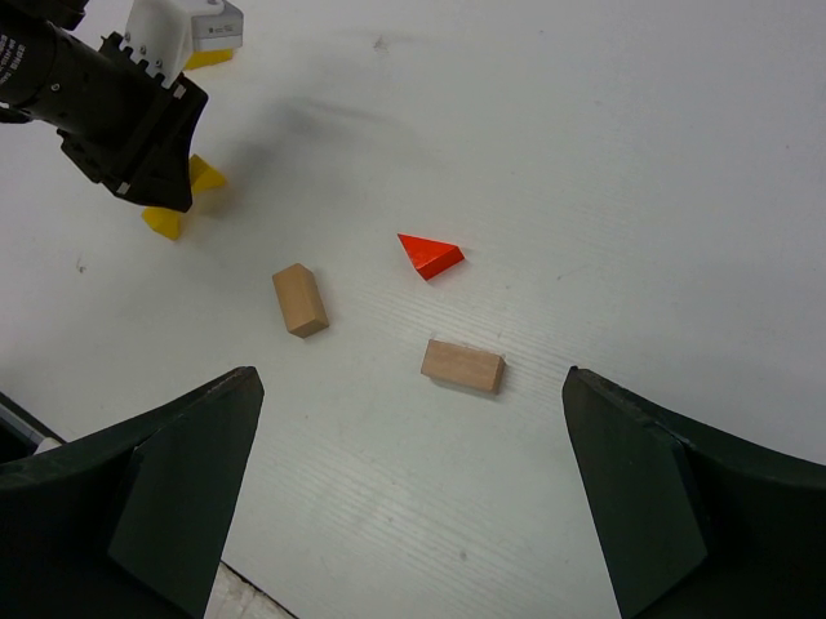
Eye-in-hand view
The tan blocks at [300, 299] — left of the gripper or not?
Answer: Yes.
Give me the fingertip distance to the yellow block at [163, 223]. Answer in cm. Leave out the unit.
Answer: 38.1
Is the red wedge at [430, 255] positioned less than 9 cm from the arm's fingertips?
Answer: No.
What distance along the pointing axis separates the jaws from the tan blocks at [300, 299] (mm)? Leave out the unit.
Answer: 172
